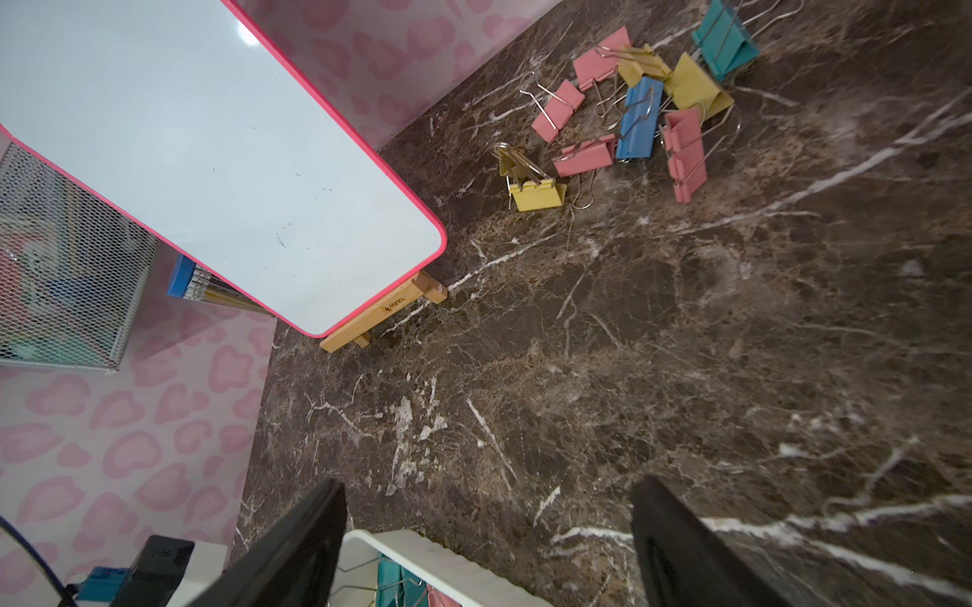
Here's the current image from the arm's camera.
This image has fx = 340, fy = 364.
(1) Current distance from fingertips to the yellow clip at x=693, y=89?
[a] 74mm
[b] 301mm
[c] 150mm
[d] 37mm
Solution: b
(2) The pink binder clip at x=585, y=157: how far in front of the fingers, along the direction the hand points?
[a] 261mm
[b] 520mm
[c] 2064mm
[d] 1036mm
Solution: a
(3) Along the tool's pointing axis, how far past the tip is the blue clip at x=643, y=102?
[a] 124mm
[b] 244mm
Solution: b
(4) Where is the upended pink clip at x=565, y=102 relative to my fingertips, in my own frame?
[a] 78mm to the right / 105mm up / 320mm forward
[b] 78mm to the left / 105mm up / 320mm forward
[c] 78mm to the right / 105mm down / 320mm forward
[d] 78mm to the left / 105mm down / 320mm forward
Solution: a
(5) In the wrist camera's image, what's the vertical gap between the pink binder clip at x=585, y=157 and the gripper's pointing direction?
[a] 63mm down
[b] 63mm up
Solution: b
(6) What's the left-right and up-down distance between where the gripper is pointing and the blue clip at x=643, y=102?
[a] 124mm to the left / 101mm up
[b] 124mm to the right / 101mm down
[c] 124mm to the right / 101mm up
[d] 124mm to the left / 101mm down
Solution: c
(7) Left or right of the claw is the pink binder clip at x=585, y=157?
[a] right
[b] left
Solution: a
